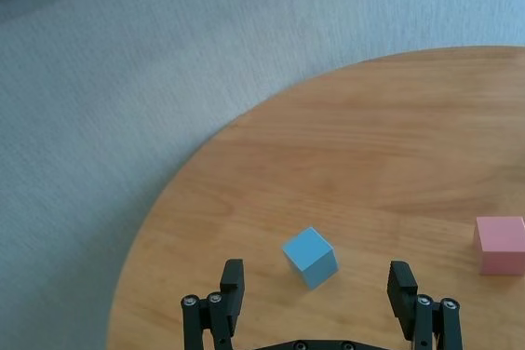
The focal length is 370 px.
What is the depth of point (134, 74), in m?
0.414
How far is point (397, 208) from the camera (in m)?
0.330
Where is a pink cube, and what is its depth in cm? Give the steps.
Pixel: (501, 239)
Edge pixels: (503, 217), (503, 274)
Span in the image = 274 − 217 = 57 px
Real span ≈ 4.0 cm
Depth = focal length × real span ÷ span in the image = 370 × 4.0 ÷ 57 = 26.0 cm
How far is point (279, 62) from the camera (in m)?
0.520
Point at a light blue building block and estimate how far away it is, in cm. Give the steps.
Pixel: (309, 253)
Edge pixels: (296, 237), (328, 277)
Span in the image = √((328 − 296)² + (277 − 237)²) = 51 px
Real span ≈ 4.1 cm
Depth = focal length × real span ÷ span in the image = 370 × 4.1 ÷ 51 = 29.7 cm
